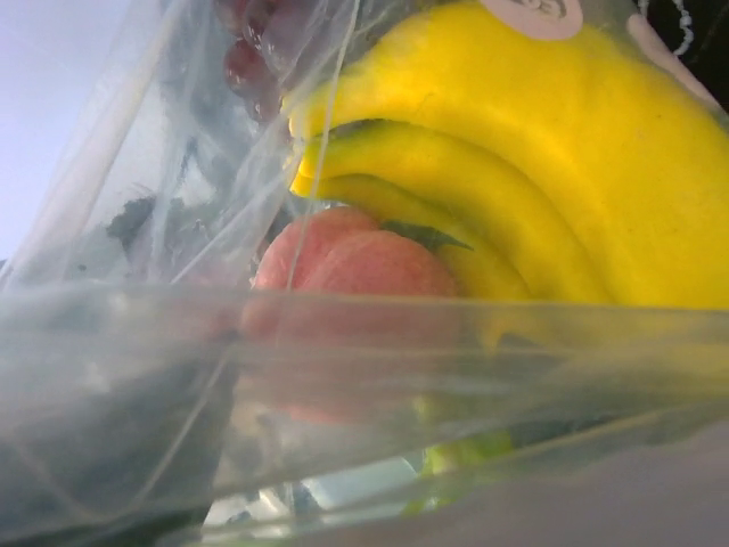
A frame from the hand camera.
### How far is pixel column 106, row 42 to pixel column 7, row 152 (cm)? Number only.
20.0

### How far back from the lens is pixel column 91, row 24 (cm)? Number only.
55.9

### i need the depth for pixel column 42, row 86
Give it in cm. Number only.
57.1

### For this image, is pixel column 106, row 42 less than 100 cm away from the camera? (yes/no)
yes

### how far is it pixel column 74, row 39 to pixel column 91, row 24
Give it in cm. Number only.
2.9

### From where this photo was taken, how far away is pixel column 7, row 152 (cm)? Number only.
59.3

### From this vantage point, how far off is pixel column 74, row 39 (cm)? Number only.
56.0

